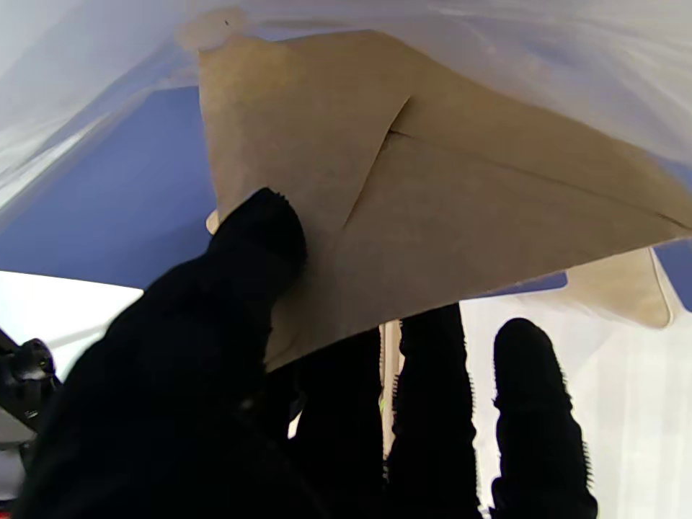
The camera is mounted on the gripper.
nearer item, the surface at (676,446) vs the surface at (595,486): surface at (676,446)
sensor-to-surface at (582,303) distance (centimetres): 37.7
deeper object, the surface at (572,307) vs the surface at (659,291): surface at (572,307)
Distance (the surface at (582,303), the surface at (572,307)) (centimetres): 1.0
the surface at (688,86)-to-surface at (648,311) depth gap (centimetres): 5.3
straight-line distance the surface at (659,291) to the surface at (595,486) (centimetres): 20.9
